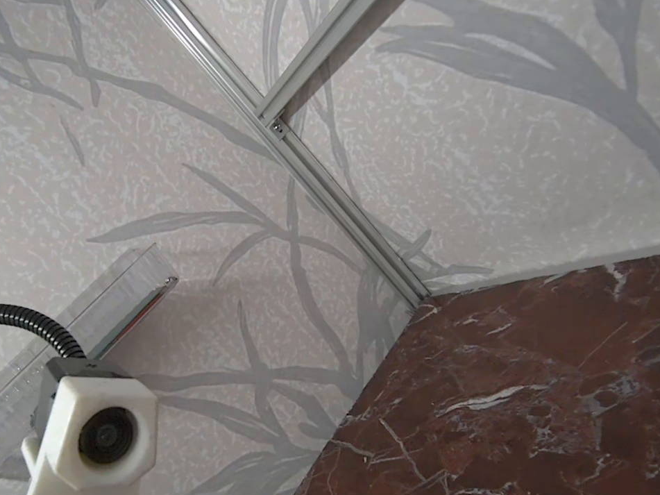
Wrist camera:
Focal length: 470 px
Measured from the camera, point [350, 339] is 81.8 cm away.
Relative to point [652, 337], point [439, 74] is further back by 12.8 cm.
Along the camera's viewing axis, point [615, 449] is 42.0 cm out.
